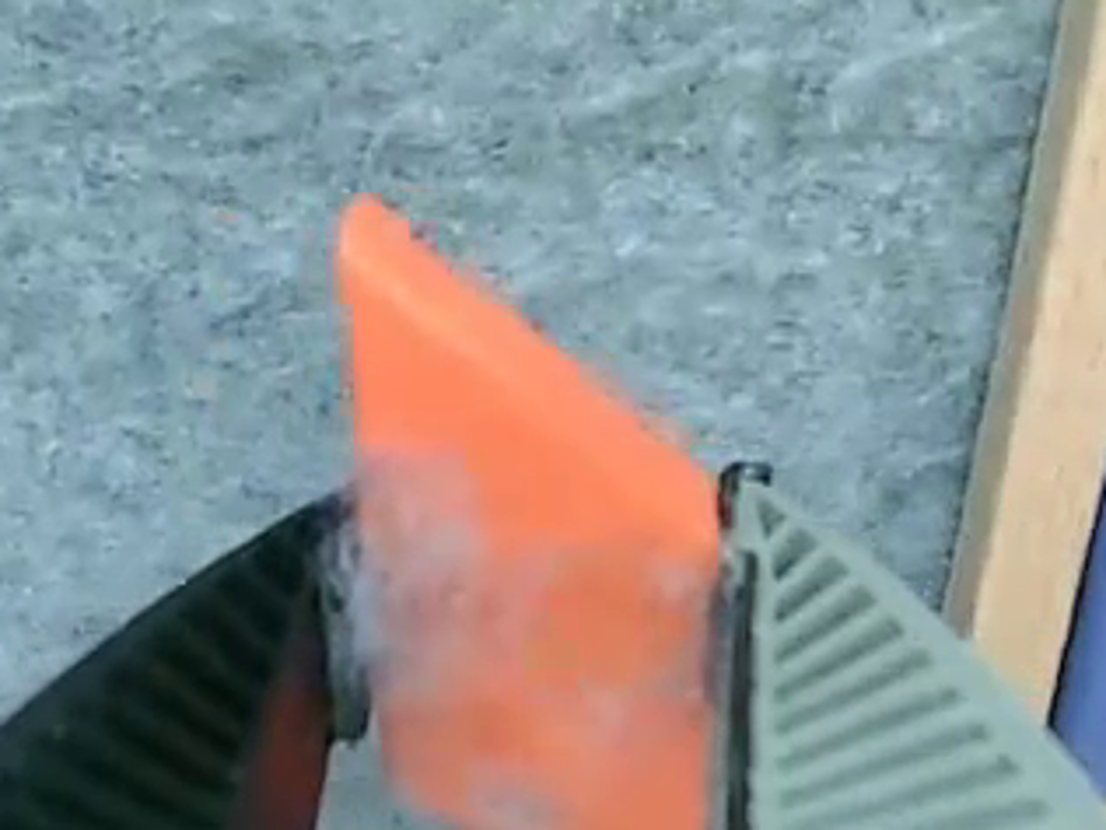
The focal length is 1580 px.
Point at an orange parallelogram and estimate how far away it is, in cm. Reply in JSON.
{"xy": [540, 534], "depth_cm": 12.3}
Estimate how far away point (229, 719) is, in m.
0.105
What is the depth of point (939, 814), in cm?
9.0
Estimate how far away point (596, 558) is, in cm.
12.3
